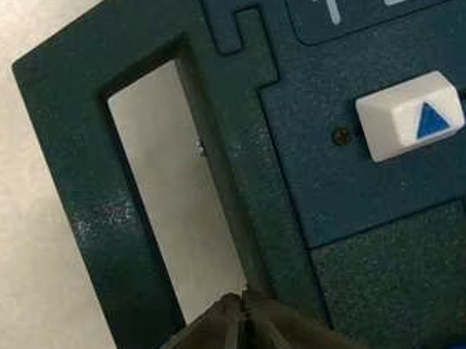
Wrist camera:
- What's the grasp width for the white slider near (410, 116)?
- 1.4 centimetres
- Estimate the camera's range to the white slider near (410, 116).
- 11.9 centimetres
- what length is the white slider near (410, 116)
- 2.0 centimetres
